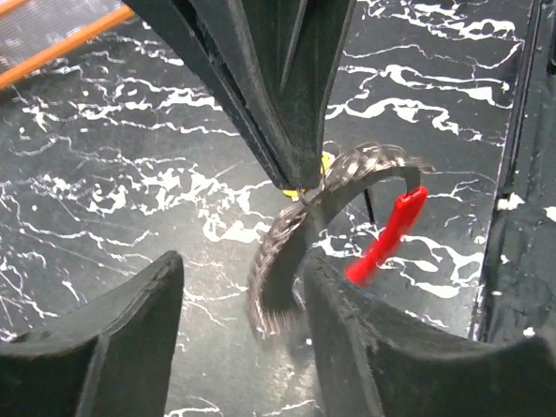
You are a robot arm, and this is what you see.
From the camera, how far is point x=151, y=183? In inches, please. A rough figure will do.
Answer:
15 inches.
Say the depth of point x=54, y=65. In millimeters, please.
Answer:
512 millimeters.
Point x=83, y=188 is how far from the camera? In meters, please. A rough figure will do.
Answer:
0.40 meters.
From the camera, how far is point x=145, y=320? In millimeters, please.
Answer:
88 millimeters.
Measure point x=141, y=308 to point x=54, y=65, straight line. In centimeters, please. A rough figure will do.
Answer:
54 centimeters.
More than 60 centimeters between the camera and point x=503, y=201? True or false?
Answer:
False.
